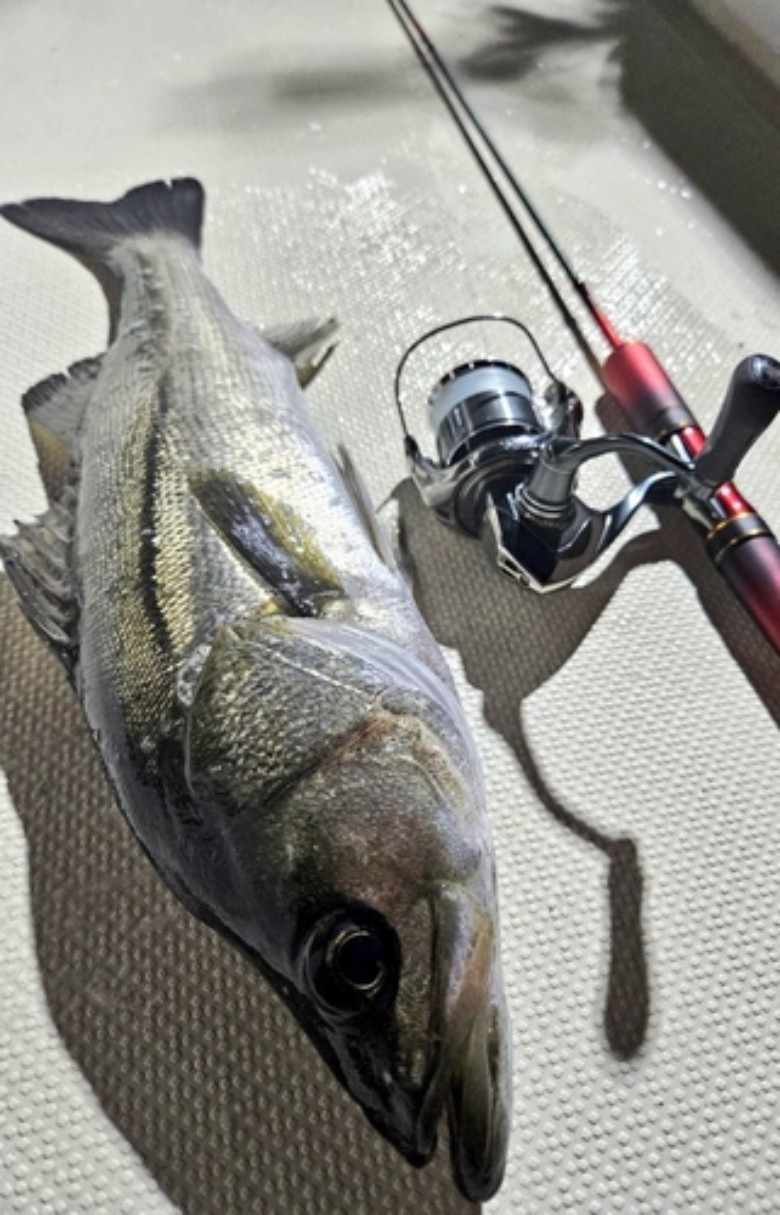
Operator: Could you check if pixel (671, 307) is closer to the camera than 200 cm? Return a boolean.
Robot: true
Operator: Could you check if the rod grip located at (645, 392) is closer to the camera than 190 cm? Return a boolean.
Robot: true
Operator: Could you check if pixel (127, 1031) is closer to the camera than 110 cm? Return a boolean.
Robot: true
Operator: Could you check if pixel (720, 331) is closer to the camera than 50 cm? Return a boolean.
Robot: false
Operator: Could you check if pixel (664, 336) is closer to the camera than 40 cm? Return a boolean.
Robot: false
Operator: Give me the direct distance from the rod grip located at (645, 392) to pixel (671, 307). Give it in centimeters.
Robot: 14.0
